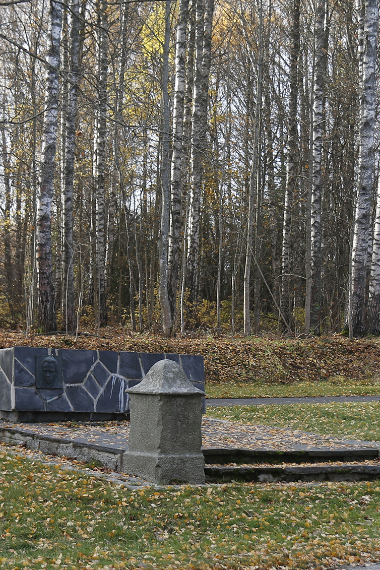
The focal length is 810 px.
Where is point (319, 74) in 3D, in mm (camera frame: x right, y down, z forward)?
(3900, -6331, 24176)

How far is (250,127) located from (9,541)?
84.4 ft

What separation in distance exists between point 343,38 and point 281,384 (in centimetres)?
1778

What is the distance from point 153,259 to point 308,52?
1020 cm

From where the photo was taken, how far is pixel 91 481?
28.1 feet

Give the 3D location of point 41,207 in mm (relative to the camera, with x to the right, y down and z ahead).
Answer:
(-3569, -1857, 19557)

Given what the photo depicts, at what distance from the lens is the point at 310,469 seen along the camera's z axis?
9828mm

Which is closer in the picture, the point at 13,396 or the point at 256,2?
the point at 13,396

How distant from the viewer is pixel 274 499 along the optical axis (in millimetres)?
8557

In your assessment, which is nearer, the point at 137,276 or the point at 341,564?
the point at 341,564

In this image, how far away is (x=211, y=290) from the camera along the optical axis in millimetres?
35007

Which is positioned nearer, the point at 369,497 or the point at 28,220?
the point at 369,497

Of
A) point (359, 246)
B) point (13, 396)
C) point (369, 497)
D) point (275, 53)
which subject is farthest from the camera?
point (275, 53)

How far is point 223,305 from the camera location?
109 feet

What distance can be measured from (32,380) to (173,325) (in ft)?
36.3

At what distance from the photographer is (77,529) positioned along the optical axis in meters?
6.90

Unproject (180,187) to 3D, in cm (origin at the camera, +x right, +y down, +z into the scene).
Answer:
(-27, -281, 2335)

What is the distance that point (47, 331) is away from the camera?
2091 cm

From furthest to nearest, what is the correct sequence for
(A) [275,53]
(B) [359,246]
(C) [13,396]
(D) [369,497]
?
1. (A) [275,53]
2. (B) [359,246]
3. (C) [13,396]
4. (D) [369,497]

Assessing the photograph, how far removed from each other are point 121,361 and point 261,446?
339cm

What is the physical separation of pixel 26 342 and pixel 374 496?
1204 centimetres

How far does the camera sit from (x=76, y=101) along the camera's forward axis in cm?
2305

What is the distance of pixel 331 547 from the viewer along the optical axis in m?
6.90
